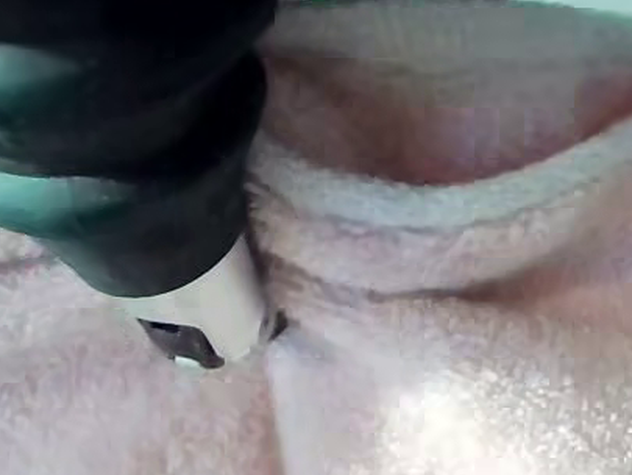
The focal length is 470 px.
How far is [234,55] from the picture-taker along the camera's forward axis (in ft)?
0.19

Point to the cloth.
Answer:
[531, 200]

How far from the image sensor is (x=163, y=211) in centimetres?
6.8

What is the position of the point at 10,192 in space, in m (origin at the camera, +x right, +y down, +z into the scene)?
(-0.040, -0.006, 0.066)

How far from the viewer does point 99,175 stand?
0.212 ft

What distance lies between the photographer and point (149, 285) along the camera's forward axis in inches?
2.85

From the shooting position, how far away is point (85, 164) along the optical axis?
0.06 meters

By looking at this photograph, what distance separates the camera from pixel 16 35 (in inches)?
1.80

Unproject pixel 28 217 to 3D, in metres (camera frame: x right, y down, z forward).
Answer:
(-0.038, -0.003, 0.067)

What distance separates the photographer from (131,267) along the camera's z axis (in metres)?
0.07

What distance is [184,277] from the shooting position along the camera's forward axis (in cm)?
7.2
